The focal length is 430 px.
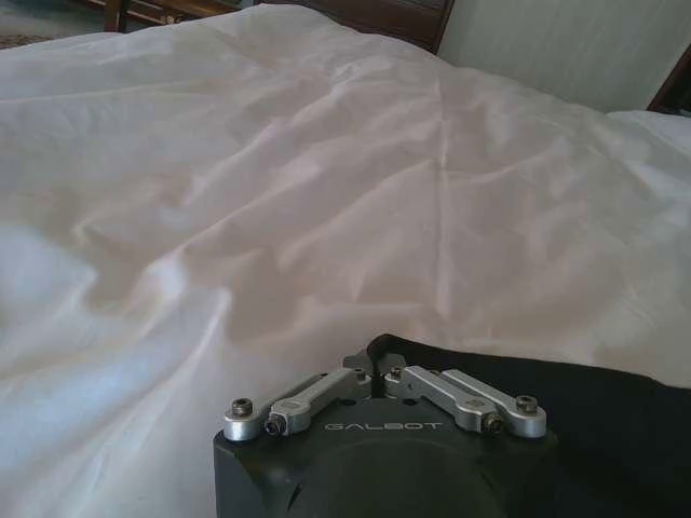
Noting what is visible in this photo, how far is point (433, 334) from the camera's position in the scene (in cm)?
26.5

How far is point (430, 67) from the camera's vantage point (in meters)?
0.962

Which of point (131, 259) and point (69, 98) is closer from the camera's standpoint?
point (131, 259)

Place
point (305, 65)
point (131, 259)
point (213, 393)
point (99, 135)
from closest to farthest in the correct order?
point (213, 393), point (131, 259), point (99, 135), point (305, 65)

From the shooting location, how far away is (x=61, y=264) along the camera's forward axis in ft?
0.777

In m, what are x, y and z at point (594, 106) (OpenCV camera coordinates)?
(1.725, -1.103, 2.944)

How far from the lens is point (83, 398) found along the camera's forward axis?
17.2 centimetres

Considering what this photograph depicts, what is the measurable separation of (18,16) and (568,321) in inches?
129.00

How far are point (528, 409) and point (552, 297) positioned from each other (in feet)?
0.726

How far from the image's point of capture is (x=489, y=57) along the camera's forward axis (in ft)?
9.481

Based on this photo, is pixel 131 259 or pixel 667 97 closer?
pixel 131 259

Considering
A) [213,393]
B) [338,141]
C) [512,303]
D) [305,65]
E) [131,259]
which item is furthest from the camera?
[305,65]

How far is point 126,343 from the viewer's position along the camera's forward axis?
19.4cm

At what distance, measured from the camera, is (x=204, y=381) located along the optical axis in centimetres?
17.9

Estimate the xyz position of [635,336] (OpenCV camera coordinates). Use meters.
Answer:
(0.220, 0.055, 0.322)

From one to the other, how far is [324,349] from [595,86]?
342.0cm

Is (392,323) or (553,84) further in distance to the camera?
(553,84)

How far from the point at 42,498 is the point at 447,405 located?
0.470 feet

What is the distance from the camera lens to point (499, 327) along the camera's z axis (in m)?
0.291

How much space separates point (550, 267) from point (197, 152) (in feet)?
1.087

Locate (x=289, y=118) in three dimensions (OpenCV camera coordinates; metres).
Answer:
(-0.067, -0.173, 0.504)

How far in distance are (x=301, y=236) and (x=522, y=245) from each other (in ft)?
0.687

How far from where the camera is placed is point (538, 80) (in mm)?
2918
